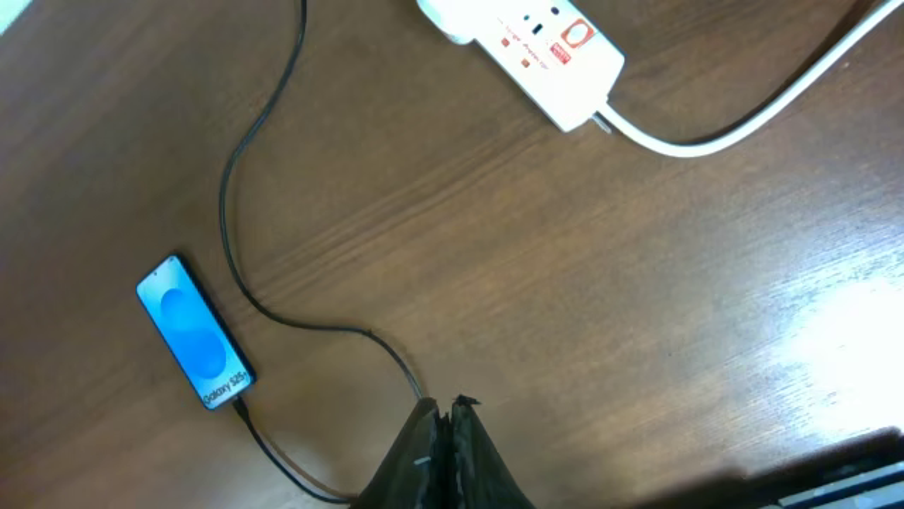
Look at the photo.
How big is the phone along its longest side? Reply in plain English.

It's about 6.2 in long.

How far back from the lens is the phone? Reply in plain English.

Approximately 18.7 in.

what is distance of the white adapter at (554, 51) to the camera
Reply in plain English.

I'd estimate 13.3 in.

